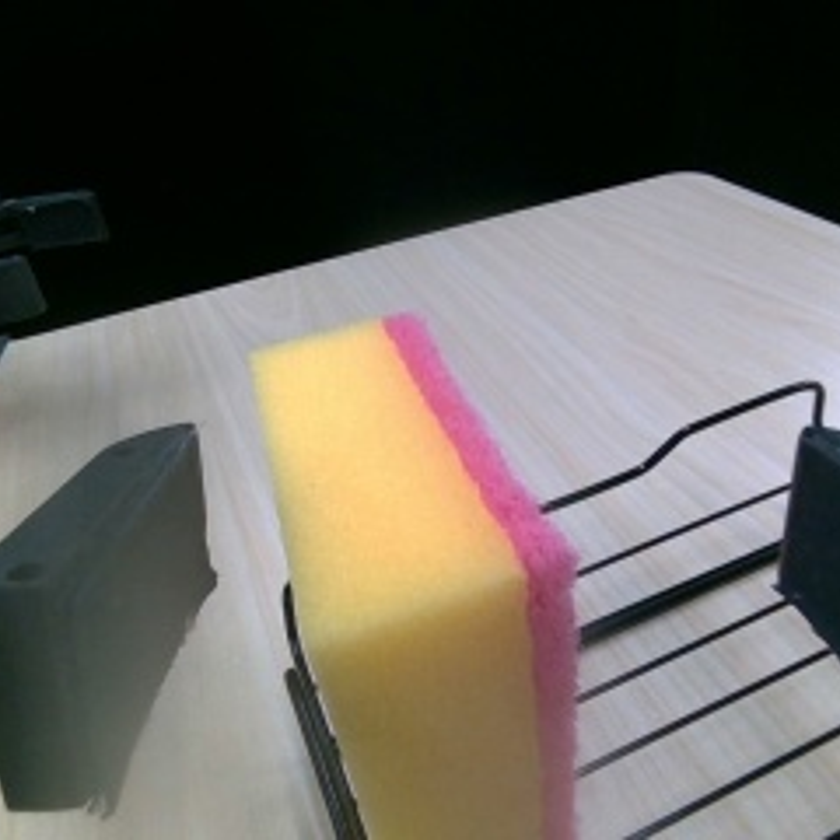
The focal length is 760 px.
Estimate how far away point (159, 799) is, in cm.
21.5
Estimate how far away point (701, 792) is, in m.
0.200
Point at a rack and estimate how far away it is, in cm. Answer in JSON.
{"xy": [736, 579], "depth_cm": 25.5}
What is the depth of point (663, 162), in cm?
96.8
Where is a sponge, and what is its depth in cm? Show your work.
Pixel: (404, 579)
Endpoints: (294, 610), (577, 560)
Size in pixels = √((577 - 294)² + (610 - 560)²) = 287 px
Actual size ≈ 3.1 cm
Depth = focal length · actual size / size in pixels = 760 · 3.1 / 287 = 8.2 cm
